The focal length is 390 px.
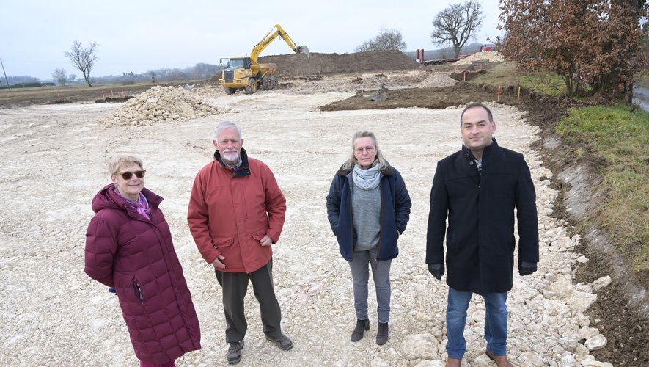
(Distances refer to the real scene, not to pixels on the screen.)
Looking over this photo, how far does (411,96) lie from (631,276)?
58.2ft

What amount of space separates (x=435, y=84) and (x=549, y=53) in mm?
14491

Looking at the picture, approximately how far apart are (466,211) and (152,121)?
16579 mm

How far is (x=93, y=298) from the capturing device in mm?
4602

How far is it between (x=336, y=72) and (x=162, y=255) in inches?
2049

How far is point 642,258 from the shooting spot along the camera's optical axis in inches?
147

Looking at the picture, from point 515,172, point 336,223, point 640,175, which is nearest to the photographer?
point 515,172

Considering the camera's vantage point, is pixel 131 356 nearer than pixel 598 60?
Yes

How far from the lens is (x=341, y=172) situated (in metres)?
3.13

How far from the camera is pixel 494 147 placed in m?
2.61

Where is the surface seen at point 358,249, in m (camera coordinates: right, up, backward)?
(0.28, -0.54, -3.22)

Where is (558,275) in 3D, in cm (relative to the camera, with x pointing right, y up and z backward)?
(254, -100, -429)

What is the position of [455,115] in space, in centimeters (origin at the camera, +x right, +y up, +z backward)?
(482, 250, -1456)

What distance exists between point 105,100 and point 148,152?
69.0 ft

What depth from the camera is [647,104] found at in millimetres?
12906

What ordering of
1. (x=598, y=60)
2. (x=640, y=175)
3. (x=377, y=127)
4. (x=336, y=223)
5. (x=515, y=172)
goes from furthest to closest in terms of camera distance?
1. (x=377, y=127)
2. (x=598, y=60)
3. (x=640, y=175)
4. (x=336, y=223)
5. (x=515, y=172)

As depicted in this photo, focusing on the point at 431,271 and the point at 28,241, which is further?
the point at 28,241

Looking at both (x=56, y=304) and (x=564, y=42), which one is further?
(x=564, y=42)

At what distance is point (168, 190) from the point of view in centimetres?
844

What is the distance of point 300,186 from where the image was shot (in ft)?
26.8

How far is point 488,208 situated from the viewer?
263 centimetres

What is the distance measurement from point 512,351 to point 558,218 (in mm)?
3059

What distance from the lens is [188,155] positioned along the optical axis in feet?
37.4
